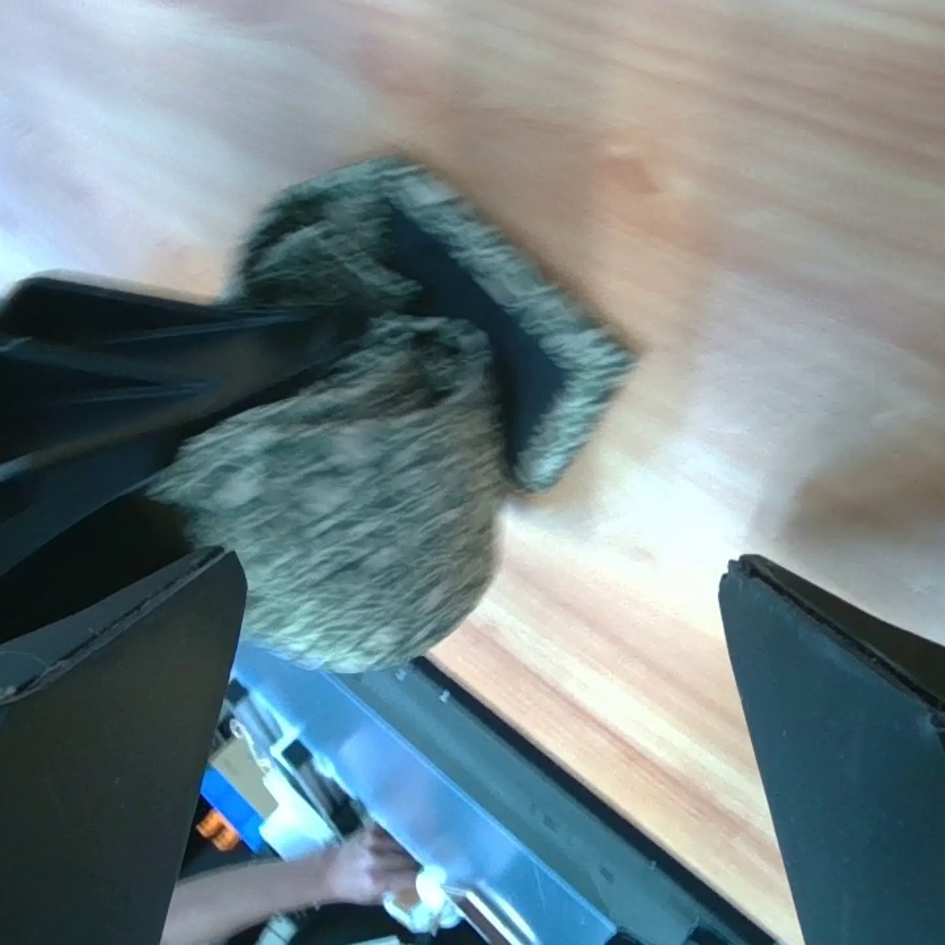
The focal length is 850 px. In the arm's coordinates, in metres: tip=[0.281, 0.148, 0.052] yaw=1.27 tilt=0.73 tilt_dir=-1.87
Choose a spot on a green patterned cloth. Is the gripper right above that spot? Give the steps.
Green patterned cloth: at (349, 483)
Going straight down, the gripper lands at: (614, 439)
Error right in the image: about -0.027 m
Error up in the image: about 0.005 m (measured parallel to the ground, though from here the point appears below the landing spot)
Image right, in the arm's axes = (cos(yaw), sin(yaw)) = (cos(1.27), sin(1.27)) = (0.296, 0.955)
Image up, in the arm's axes = (-sin(yaw), cos(yaw)) = (-0.955, 0.296)
Move = error right * image right + error up * image up = -0.027 * (0.296, 0.955) + 0.005 * (-0.955, 0.296) = (-0.013, -0.024) m
New position = tip + move = (0.281, 0.148) + (-0.013, -0.024) = (0.268, 0.124) m
Distance to move = sqrt((-0.013)^2 + (-0.024)^2) = 0.027 m
Lined up (within 0.02 m)? 0.027 >= 0.02, so no
